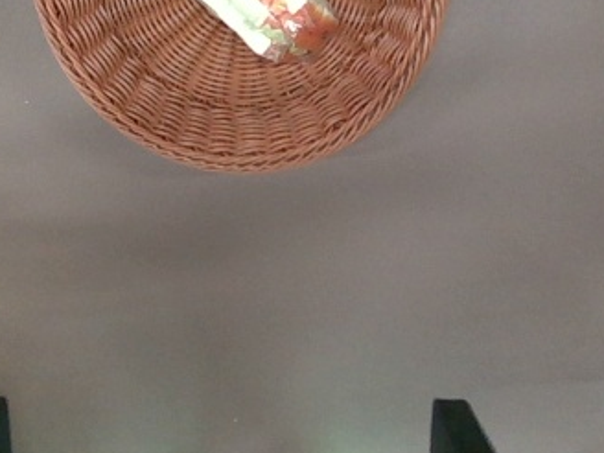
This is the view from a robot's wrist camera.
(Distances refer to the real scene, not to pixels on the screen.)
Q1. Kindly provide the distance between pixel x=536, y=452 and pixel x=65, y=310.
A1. roughly 47.5 cm

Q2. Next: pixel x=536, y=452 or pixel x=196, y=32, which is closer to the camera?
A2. Pixel x=196, y=32 is closest.

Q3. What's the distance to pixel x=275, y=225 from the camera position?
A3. 62.1 cm or so.

